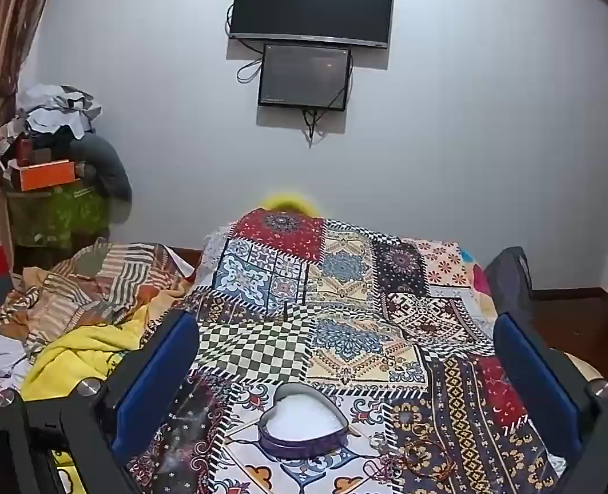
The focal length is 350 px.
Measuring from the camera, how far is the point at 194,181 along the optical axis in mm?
1698

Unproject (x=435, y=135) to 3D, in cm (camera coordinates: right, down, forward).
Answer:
(62.5, -53.2, 153.8)

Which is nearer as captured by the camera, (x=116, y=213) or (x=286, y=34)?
(x=286, y=34)

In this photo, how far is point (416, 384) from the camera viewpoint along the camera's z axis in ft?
1.465

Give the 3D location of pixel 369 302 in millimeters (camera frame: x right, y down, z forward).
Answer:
(152, 133, 817)

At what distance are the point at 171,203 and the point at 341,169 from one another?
891 millimetres

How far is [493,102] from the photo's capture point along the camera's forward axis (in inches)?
57.07

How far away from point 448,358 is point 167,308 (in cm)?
57.0

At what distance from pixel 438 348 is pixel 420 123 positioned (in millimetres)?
1261

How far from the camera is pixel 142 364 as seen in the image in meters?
0.084

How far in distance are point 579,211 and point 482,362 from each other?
70.46 inches

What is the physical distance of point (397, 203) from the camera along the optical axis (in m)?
1.677

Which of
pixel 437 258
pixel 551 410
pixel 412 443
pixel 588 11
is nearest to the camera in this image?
pixel 551 410

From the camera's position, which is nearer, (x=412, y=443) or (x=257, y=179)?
(x=412, y=443)

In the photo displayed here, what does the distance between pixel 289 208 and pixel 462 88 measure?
104.5 centimetres

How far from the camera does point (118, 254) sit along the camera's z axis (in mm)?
1140

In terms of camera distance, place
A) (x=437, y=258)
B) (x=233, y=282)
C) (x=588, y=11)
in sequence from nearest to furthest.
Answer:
(x=233, y=282) < (x=437, y=258) < (x=588, y=11)

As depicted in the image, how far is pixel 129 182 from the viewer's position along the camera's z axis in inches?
67.51

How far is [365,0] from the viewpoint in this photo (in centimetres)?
127.5

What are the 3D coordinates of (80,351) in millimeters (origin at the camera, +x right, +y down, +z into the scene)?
(-389, 188, 501)

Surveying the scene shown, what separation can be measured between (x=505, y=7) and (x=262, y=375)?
1921 millimetres

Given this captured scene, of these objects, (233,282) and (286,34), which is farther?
(286,34)

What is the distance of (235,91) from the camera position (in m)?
1.533
